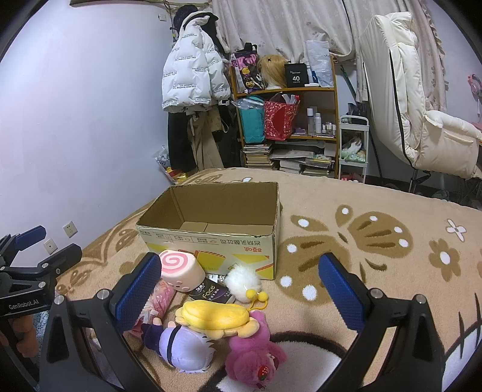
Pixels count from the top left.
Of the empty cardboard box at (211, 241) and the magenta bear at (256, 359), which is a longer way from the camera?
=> empty cardboard box
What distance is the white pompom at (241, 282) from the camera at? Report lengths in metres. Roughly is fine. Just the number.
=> 0.26
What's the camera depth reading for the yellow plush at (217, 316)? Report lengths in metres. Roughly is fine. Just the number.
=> 0.17
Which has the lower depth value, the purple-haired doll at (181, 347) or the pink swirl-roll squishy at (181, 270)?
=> purple-haired doll
